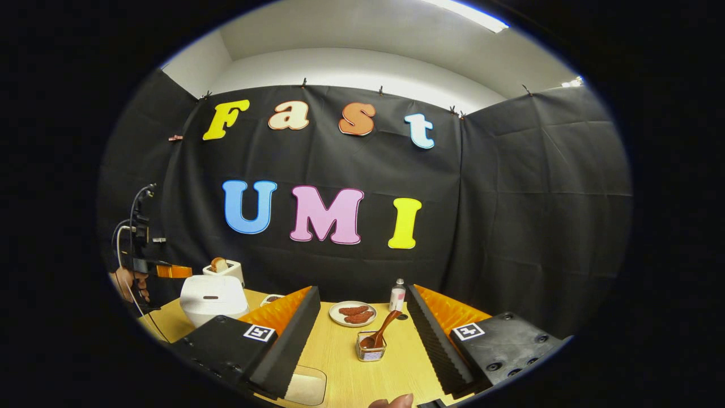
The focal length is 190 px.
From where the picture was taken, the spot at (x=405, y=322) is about 58.2 cm away.
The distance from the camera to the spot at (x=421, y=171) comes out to 100.6 cm.
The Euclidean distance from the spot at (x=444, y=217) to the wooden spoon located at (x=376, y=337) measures 84.0 cm.
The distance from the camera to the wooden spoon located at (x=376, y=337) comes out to 38.7 cm.
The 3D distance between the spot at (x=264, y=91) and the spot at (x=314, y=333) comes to 148.3 cm.
